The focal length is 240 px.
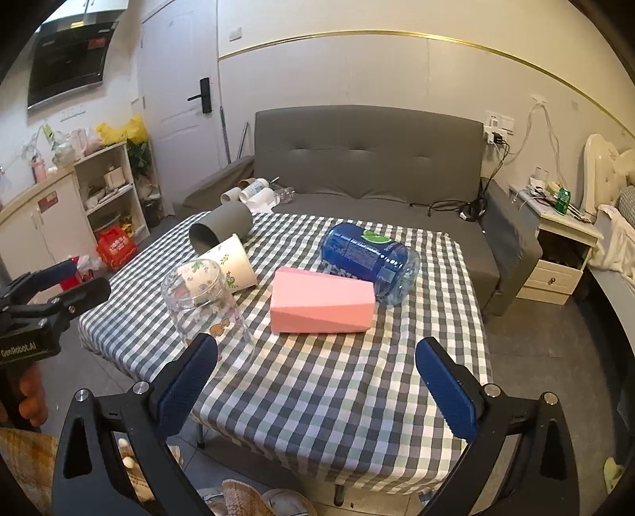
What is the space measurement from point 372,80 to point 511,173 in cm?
83.9

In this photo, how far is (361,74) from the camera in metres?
0.896

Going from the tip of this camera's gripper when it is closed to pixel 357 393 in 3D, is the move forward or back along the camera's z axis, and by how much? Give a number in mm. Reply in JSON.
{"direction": "forward", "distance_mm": 59}

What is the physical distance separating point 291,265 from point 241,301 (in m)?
0.091

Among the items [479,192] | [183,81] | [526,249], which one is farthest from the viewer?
[183,81]

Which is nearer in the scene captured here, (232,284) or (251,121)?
(232,284)

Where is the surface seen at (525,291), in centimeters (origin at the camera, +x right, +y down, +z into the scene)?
(102.5, 12.6, 87.9)

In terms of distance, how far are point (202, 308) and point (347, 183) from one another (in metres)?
1.057

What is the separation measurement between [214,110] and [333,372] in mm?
1635

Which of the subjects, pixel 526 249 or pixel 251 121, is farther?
pixel 251 121

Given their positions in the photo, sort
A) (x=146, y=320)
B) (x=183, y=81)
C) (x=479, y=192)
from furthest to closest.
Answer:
(x=183, y=81), (x=479, y=192), (x=146, y=320)

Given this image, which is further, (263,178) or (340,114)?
(263,178)

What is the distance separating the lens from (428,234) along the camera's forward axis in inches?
15.63

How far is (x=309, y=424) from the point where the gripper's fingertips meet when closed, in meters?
0.100

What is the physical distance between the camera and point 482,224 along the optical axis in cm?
86.1

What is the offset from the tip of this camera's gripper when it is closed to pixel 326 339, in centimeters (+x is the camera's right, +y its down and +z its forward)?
(0.8, 3.8, 11.5)

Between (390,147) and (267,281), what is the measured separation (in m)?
0.945

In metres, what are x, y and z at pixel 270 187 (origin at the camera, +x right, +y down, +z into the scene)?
(-0.243, -0.405, 1.205)

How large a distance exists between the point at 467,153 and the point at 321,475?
1191 millimetres

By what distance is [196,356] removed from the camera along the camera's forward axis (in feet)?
0.269

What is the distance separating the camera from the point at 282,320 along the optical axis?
221 millimetres

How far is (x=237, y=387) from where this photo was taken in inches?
7.73

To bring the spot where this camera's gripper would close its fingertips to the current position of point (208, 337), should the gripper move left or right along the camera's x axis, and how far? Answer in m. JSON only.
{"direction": "left", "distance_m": 0.047}

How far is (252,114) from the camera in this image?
3.883 ft

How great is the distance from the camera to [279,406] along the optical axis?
0.600 feet

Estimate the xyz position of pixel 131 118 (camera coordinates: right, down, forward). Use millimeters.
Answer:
(-1444, -1144, 1213)

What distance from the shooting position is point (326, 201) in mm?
1081
